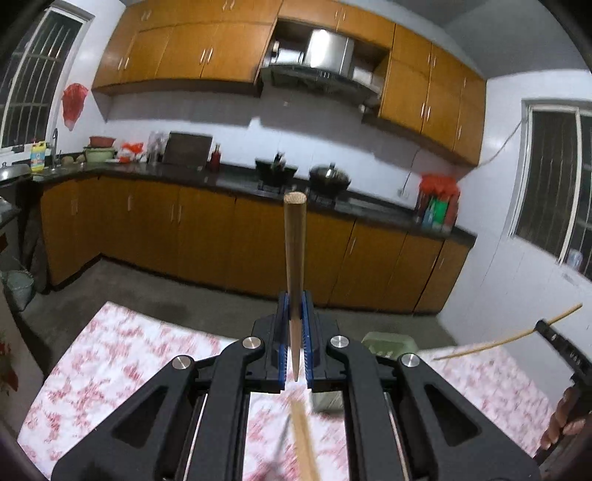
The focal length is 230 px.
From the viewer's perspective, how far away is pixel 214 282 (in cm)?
152.6

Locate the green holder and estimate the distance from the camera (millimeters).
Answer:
(389, 344), 313 millimeters

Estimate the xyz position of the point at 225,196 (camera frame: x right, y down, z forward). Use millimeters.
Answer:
(-422, -265, 1326)

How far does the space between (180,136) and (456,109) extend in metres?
2.393

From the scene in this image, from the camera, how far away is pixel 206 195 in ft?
4.309

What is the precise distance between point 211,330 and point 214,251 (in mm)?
521

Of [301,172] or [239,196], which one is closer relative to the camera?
[239,196]

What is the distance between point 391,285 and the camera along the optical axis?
1.623m

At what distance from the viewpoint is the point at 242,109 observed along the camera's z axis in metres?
1.646

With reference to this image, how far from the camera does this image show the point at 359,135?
5.828 ft

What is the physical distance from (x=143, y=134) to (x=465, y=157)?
292.9 centimetres

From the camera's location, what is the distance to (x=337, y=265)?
153.2cm

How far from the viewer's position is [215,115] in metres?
1.642

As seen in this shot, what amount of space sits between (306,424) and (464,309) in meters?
1.909

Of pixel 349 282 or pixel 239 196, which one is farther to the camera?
pixel 349 282

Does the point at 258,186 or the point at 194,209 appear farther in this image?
the point at 258,186

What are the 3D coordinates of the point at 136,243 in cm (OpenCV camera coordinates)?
(-116.7, 2.5, 138.3)

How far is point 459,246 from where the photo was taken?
5.102 feet
